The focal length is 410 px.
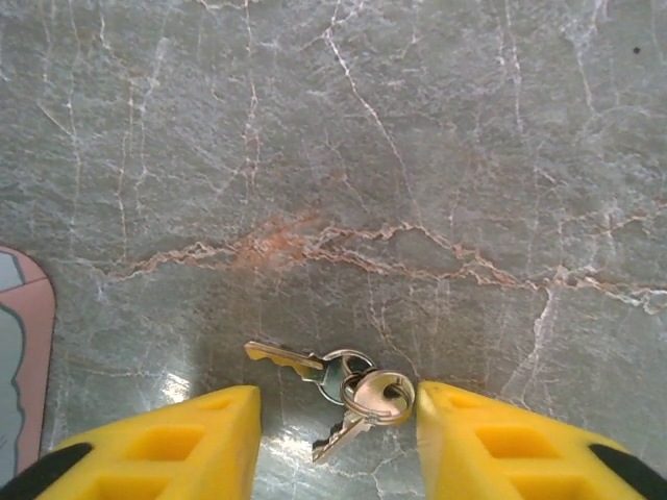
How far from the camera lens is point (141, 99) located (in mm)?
82

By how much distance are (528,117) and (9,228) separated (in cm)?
11.1

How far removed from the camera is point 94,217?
0.086 metres

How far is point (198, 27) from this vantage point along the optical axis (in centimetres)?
7.9

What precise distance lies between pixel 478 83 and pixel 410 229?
1.27 inches

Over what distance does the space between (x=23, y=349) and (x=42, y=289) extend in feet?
0.043

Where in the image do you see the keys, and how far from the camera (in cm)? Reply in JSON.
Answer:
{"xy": [349, 383], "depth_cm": 9.2}

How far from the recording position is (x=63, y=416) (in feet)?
0.309

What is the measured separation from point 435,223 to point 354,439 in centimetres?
5.4

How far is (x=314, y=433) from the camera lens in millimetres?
95

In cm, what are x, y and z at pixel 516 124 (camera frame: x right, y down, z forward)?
(3.6, -2.5, 8.3)

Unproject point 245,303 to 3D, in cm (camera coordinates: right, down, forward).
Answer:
(-2.0, 1.3, 8.9)

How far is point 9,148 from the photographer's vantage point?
0.083m

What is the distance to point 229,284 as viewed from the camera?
0.291ft

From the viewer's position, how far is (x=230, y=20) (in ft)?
0.259

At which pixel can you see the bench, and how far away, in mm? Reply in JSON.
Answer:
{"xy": [417, 135], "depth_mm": 83}
